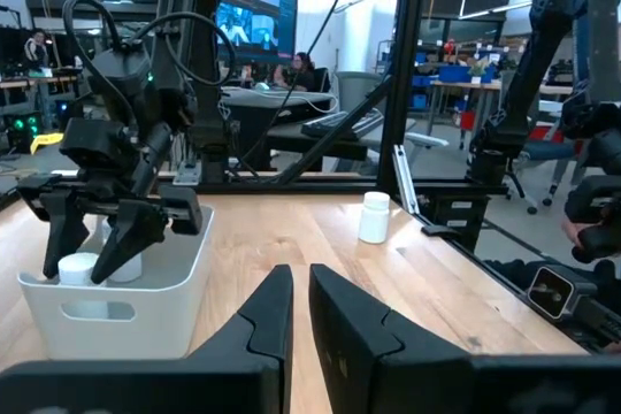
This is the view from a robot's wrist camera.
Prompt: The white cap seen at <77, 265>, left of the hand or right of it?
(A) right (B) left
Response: B

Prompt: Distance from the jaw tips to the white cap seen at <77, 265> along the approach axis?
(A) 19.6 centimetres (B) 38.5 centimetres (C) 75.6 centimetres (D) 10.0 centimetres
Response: A

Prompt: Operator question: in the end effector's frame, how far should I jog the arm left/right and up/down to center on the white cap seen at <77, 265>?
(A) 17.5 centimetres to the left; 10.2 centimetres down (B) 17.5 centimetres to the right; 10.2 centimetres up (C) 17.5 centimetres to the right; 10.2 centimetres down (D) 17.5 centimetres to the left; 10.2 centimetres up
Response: A

